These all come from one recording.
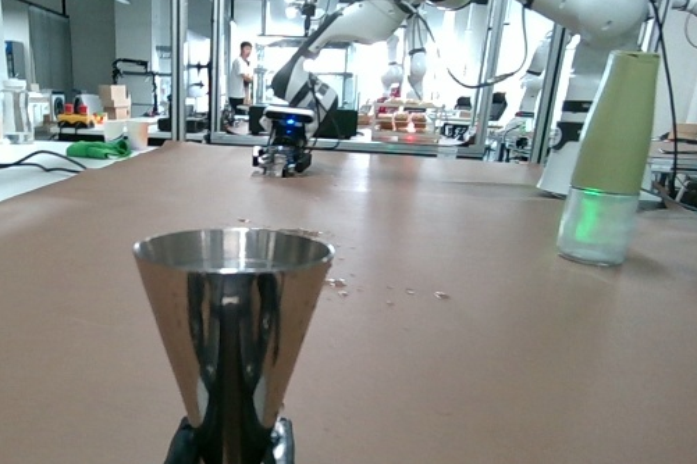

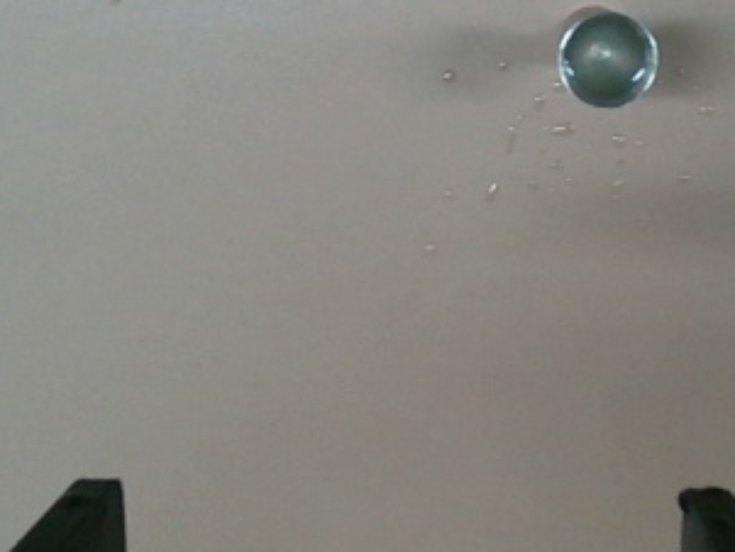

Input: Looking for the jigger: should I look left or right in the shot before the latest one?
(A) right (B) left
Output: (B)
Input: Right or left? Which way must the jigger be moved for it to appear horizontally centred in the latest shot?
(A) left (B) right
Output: (A)
